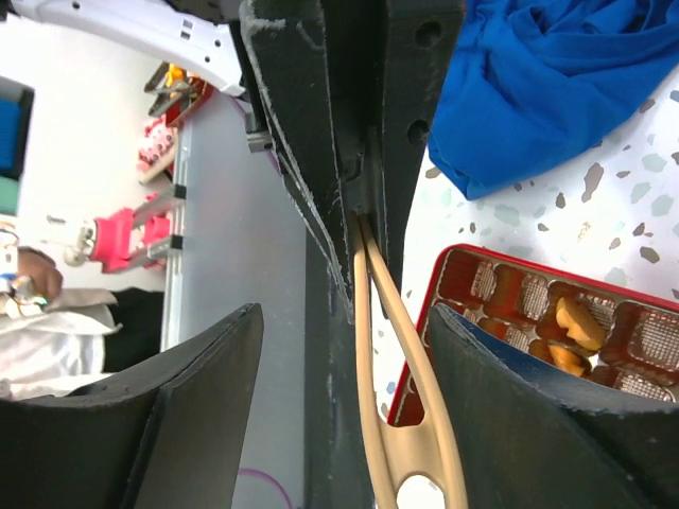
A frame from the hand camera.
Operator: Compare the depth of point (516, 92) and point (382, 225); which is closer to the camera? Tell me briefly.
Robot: The nearer one is point (382, 225).
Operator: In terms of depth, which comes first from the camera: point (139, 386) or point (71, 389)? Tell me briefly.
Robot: Point (139, 386) is closer.
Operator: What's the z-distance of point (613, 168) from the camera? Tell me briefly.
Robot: Looks like 31.2 cm.
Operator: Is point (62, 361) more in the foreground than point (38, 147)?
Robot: yes
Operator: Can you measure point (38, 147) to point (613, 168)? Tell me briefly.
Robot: Around 251.2 cm, point to point.
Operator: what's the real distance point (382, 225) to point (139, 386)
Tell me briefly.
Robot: About 10.2 cm, straight-line.
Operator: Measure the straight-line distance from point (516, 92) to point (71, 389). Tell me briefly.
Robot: I'd say 107.2 cm.
